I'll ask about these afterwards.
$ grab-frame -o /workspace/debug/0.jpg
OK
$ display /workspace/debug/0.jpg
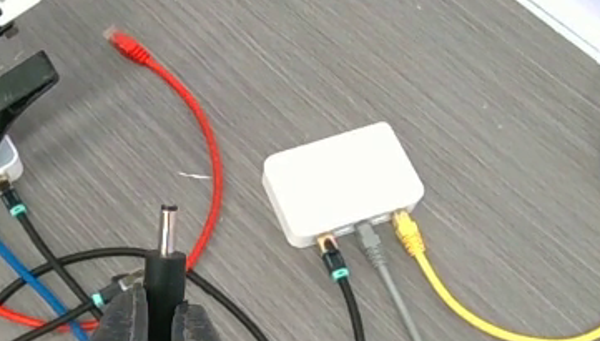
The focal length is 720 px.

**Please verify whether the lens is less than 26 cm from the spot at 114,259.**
no

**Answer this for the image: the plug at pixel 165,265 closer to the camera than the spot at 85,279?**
yes

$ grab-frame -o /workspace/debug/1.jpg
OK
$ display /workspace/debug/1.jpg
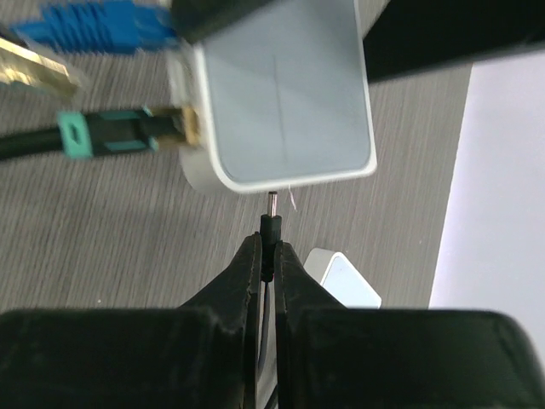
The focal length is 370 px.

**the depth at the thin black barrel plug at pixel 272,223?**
13.9 cm

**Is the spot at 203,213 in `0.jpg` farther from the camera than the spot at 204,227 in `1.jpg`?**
yes

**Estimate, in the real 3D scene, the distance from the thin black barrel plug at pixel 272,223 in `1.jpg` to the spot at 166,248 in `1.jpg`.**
8.9 cm

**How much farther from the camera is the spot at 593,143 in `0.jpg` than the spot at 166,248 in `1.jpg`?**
41.0 cm

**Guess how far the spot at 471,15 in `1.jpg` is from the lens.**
11.0 cm

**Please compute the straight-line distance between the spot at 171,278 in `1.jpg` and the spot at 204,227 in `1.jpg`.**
3.5 cm

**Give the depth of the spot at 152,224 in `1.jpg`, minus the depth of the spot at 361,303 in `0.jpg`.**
-32.3 cm

